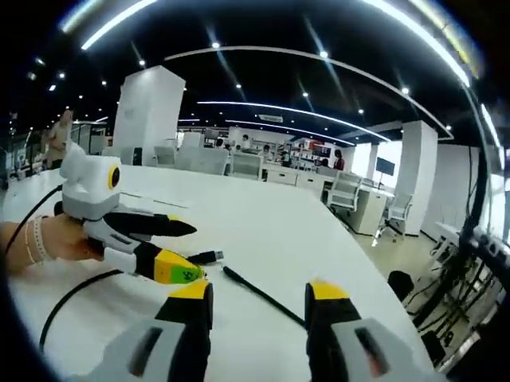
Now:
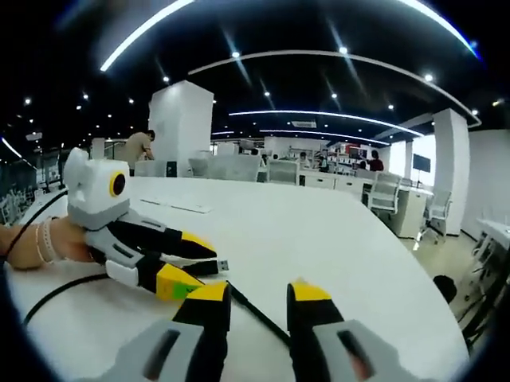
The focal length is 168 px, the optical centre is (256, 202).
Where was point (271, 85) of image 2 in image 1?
[244, 78]
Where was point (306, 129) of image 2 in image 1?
[272, 123]
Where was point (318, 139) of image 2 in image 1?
[283, 133]
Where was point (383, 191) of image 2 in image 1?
[344, 189]
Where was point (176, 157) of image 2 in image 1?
[142, 144]
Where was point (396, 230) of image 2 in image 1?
[354, 226]
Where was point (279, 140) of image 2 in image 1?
[243, 131]
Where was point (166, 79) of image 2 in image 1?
[142, 62]
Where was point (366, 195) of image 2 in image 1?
[326, 192]
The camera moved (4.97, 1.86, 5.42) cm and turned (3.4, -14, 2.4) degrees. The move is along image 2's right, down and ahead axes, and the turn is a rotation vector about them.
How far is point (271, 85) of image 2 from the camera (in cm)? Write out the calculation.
Match in image 1: (244, 78)
Lens distortion: too large to triangulate
Depth by eye: about 338.1 cm
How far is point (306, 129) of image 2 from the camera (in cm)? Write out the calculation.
Match in image 1: (272, 123)
Lens distortion: too large to triangulate
Depth by eye: about 515.0 cm
